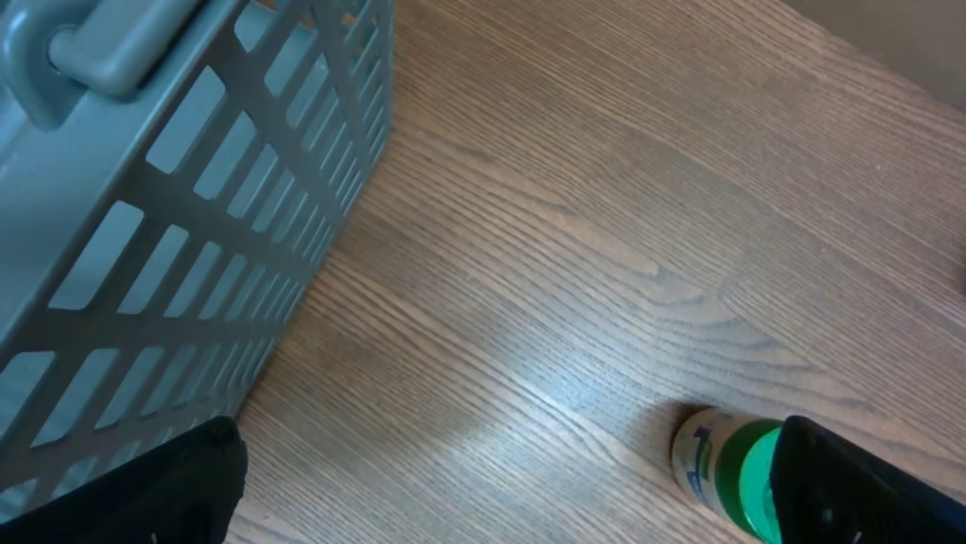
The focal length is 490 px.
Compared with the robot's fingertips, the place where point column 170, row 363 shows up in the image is higher.
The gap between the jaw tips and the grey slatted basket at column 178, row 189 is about 9.0cm.
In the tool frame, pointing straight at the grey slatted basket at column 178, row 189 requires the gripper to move up.
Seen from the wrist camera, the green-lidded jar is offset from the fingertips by 13.4cm right.
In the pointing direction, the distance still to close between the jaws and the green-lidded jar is 13.2cm.
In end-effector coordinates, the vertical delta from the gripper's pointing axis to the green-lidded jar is 13.8cm down.
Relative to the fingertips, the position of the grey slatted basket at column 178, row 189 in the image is higher.
